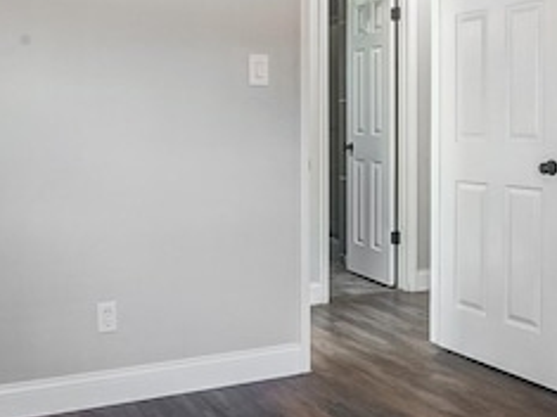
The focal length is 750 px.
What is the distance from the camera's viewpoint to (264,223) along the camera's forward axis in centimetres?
351

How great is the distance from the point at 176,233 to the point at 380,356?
1290mm

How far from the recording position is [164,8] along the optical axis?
318 cm

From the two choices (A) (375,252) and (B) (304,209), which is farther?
(A) (375,252)

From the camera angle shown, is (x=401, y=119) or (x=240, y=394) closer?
(x=240, y=394)

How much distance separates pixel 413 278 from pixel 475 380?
5.58ft

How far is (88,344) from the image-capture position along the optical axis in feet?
10.5

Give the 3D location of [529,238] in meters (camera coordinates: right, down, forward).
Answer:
(1.12, 0.12, 3.37)

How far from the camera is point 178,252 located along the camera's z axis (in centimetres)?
333

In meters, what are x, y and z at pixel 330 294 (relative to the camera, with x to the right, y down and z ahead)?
(0.35, 0.57, 5.16)

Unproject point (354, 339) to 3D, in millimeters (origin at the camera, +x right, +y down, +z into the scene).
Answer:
(411, 703, 4162)

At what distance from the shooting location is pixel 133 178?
3203 millimetres

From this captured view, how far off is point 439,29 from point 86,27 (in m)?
1.78

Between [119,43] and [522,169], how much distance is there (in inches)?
73.4

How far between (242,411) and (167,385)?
1.25 feet

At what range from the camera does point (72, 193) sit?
10.1ft

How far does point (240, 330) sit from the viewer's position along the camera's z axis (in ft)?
11.5

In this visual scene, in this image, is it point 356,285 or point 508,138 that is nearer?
point 508,138

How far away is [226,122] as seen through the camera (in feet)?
11.1

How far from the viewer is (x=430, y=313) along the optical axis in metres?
4.38

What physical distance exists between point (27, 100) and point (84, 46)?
1.06 ft
